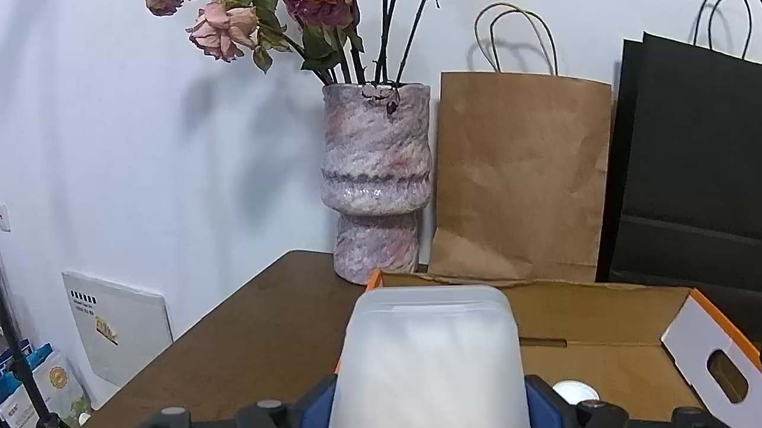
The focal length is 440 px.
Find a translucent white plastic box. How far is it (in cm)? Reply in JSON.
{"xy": [430, 389], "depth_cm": 12.5}
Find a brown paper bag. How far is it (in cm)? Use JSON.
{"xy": [519, 182], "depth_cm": 49.9}
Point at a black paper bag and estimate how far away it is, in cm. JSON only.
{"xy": [714, 176], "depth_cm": 40.4}
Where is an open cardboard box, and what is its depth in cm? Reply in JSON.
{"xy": [608, 353], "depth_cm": 42.3}
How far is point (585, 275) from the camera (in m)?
0.510
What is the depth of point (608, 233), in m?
0.485
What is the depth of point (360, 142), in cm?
45.8
